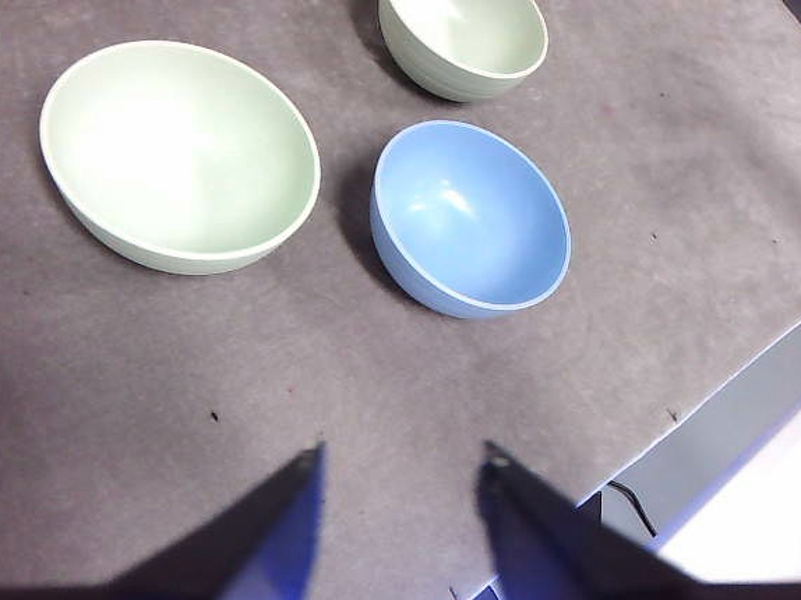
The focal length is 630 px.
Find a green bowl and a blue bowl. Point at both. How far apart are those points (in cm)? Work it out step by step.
Green bowl: pixel (180, 155), depth ≈ 38.3 cm
Blue bowl: pixel (472, 215), depth ≈ 45.0 cm
Offset across the image ≈ 18.4 cm
Depth offset = 45.0 - 38.3 = 6.7 cm
Distance = sqrt(offset across the image^2 + depth offset^2) = sqrt(18.4^2 + 6.7^2) = 19.6 cm
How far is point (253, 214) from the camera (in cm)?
37.6
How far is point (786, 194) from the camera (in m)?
0.655
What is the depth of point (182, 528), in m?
0.307
